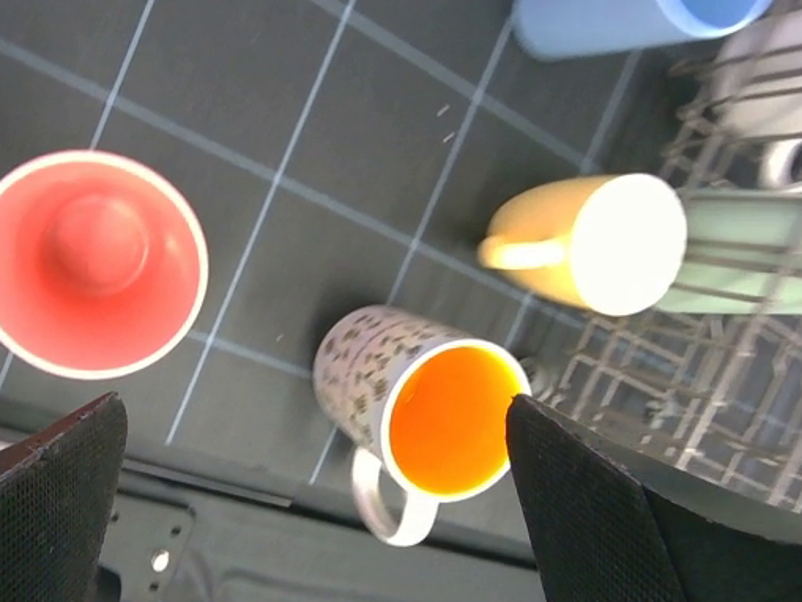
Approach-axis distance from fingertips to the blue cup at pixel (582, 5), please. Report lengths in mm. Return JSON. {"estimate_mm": 284}
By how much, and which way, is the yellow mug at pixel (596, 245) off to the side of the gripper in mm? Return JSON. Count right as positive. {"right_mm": 154}
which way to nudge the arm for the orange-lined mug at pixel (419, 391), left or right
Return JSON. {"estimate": "right"}
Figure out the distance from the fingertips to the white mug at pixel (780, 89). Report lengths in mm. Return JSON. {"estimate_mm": 397}
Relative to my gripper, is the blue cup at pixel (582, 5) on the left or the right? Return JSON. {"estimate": "right"}
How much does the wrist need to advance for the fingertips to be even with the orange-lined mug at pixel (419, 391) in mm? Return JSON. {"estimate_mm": 158}
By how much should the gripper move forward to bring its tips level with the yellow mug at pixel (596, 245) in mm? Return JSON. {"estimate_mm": 177}
